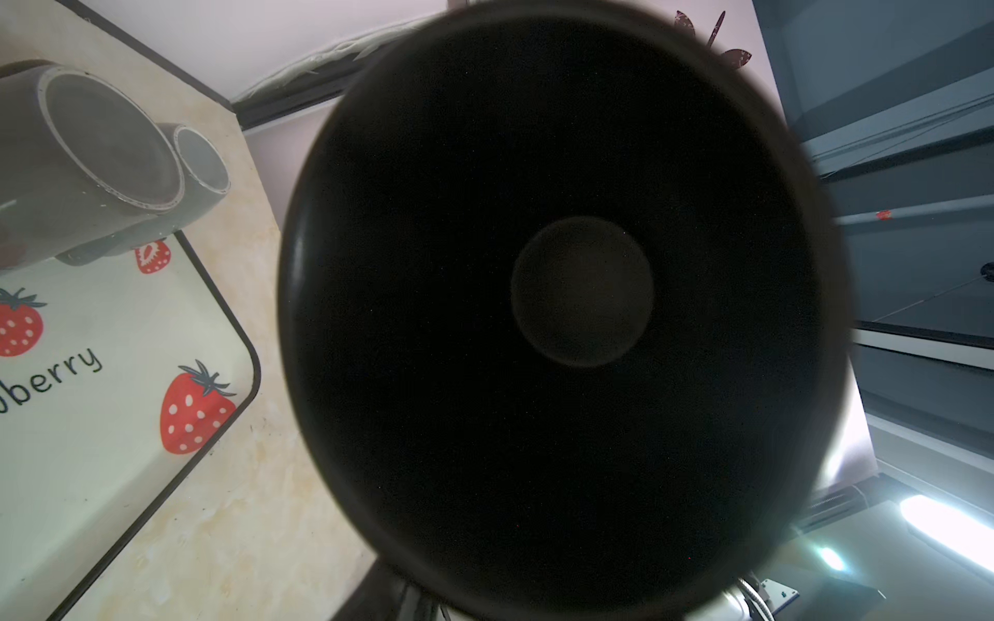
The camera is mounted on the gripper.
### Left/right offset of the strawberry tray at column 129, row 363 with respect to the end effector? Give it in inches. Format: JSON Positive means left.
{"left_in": 11.5}

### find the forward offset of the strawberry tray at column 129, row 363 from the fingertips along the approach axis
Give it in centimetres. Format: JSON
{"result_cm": 16.4}

